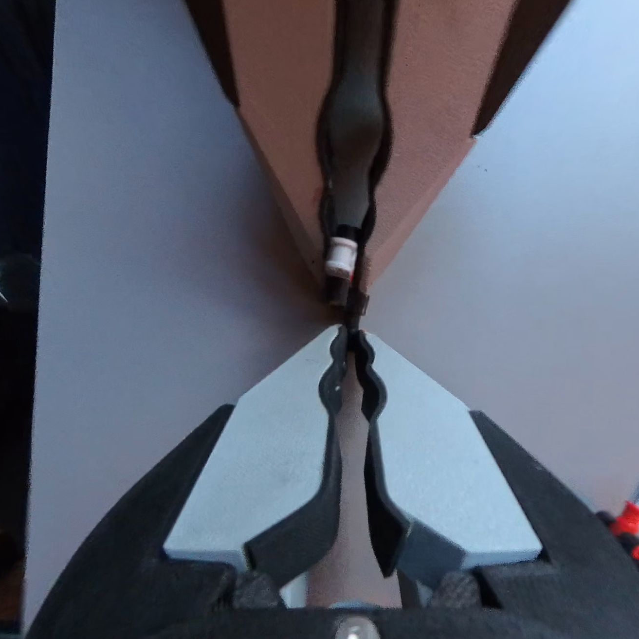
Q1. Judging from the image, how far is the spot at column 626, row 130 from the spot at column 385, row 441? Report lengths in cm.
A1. 15.2cm

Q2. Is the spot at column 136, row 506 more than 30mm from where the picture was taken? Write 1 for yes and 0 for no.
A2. 1

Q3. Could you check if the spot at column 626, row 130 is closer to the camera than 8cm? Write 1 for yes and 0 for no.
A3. 0

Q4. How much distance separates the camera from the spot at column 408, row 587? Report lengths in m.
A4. 0.139m

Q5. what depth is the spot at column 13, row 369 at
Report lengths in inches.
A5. 10.0in

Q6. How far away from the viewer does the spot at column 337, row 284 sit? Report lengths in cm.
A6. 12.6cm

